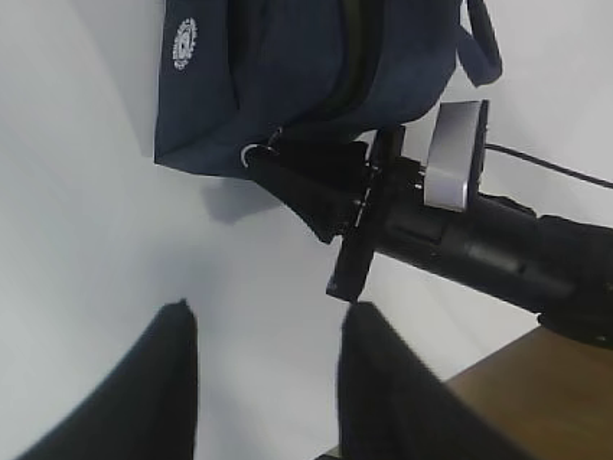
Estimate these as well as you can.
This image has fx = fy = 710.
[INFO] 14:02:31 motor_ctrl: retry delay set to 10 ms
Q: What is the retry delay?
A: 10 ms
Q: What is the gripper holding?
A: Nothing
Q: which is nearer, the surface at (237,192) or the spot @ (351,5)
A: The spot @ (351,5)
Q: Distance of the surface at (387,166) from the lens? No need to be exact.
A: 14 in
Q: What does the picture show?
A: A black tool with a cable lies on a pale surface beside dark navy fabric, with two blurry dark gripper fingers in the foreground.
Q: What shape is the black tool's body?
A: It is long and roughly cylindrical.
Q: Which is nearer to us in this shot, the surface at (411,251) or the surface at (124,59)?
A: The surface at (411,251)
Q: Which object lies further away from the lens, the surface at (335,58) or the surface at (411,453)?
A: The surface at (335,58)
